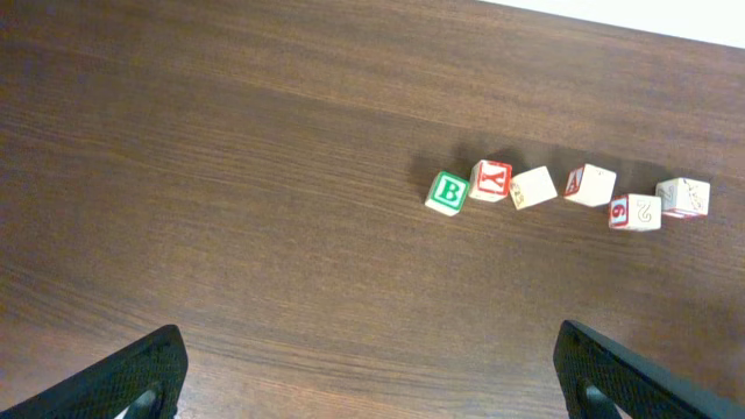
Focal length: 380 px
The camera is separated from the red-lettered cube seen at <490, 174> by fourteen inches.
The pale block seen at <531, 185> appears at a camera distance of fourteen inches.
